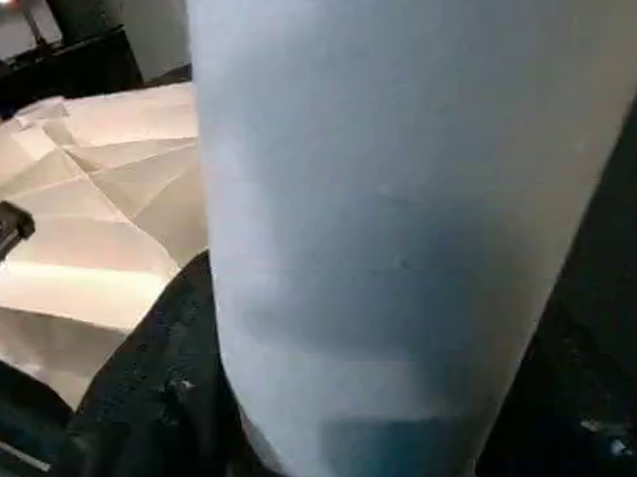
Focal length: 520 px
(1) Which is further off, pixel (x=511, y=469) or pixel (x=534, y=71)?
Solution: pixel (x=511, y=469)
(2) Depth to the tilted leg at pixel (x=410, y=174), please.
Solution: ~4.9 cm
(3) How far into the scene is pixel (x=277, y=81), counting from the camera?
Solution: ~4.8 cm
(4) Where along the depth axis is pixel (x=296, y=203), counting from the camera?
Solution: ~5.3 cm
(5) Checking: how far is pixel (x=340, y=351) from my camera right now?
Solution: ~6.0 cm
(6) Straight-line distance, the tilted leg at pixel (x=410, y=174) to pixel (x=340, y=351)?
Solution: ~2.2 cm
